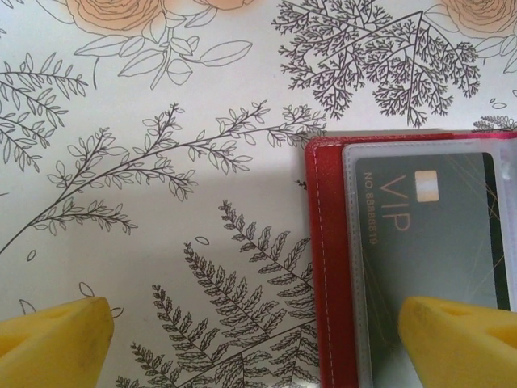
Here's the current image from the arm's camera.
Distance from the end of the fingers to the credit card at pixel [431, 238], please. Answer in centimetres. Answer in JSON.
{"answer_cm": 6.3}
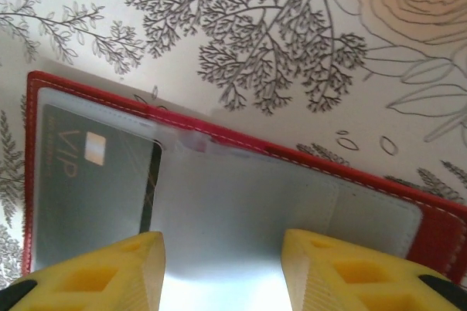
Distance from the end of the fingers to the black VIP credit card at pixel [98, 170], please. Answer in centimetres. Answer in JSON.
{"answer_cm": 5.4}
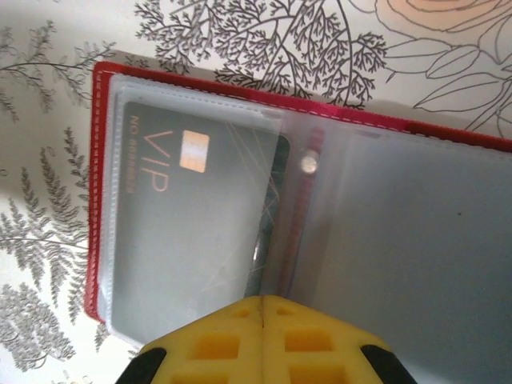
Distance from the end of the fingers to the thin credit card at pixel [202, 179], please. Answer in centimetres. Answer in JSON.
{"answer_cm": 4.4}
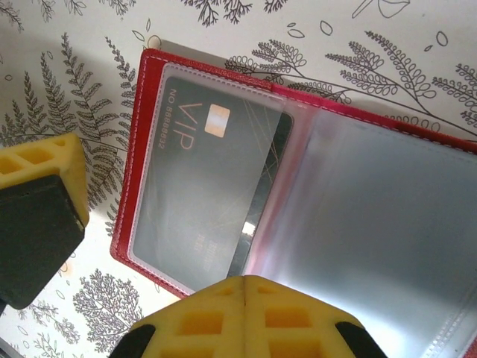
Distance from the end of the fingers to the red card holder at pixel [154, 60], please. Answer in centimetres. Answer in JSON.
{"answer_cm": 9.8}
